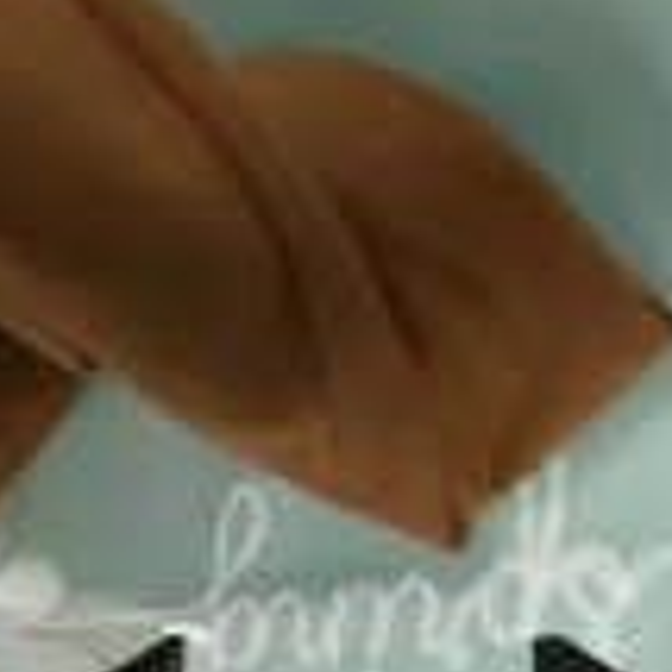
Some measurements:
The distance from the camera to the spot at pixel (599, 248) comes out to twenty-one centimetres.
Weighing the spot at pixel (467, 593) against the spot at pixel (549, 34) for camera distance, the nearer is the spot at pixel (549, 34).
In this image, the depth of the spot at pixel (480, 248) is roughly twenty-two centimetres.
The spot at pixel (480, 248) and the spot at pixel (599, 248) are two centimetres apart.
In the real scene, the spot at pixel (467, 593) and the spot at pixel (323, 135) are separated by nine centimetres, point to point.
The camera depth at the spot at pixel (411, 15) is twenty-three centimetres.
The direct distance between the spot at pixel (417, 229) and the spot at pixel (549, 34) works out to three centimetres.
